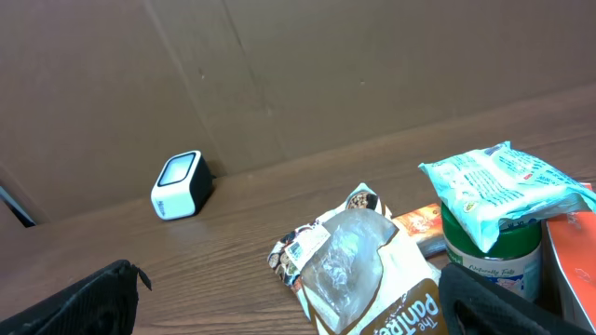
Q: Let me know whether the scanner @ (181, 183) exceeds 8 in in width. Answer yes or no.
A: No.
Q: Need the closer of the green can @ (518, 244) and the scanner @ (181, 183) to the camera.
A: The green can.
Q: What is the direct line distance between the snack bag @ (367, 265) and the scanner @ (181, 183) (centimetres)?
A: Approximately 41 cm.
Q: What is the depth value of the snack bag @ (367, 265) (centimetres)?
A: Approximately 26 cm.
